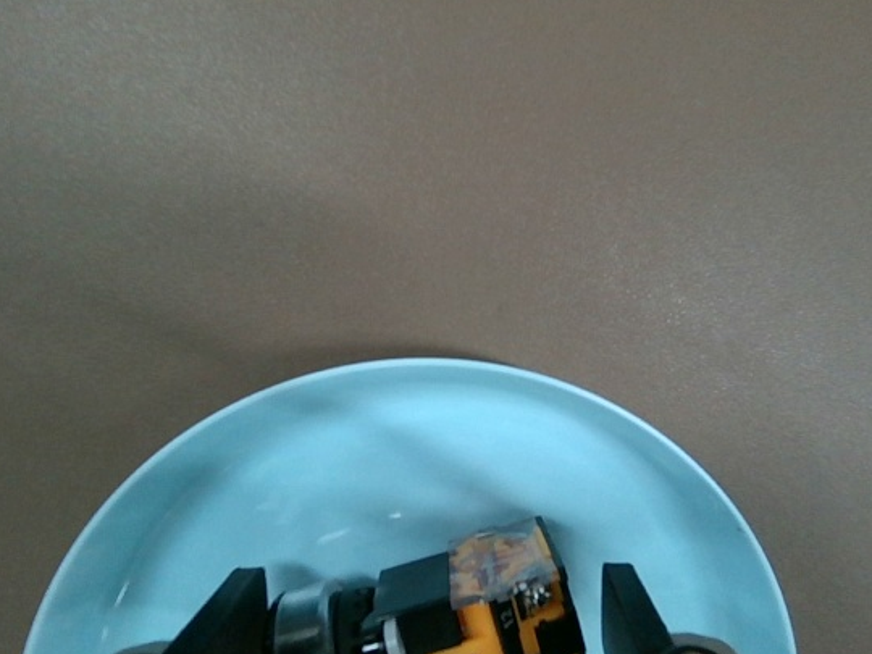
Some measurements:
How far should the hand move laterally to line up with the orange switch at x=440, y=640?
0.1 inches to the right.
Give me the depth of the orange switch at x=440, y=640.
[A] 2.8 inches [B] 5.1 inches
[B]
